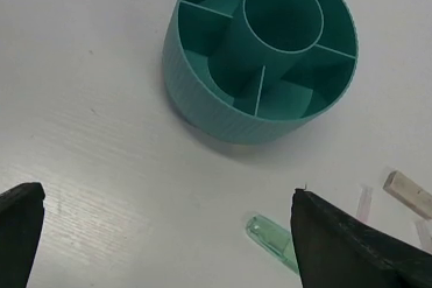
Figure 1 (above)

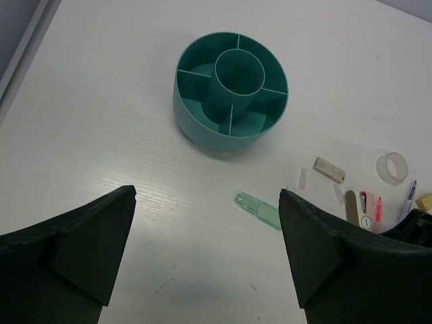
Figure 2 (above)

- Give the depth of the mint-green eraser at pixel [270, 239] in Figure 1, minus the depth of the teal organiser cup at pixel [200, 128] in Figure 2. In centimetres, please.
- 7.5 centimetres
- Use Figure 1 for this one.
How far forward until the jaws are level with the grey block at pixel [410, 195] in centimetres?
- 16.0 centimetres
